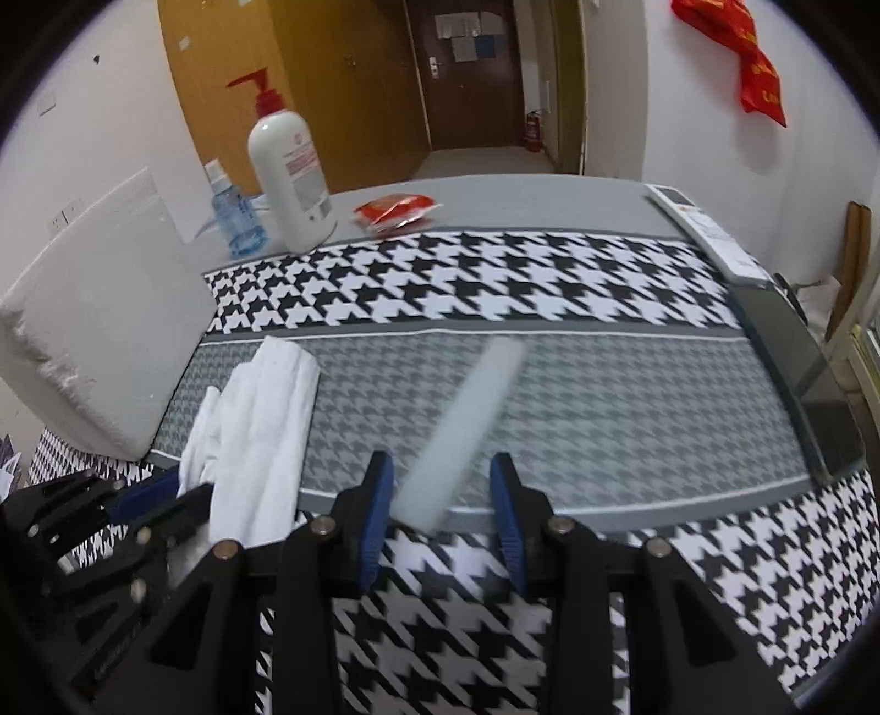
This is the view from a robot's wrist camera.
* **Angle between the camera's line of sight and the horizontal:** 48°
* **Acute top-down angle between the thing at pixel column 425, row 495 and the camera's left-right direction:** 61°
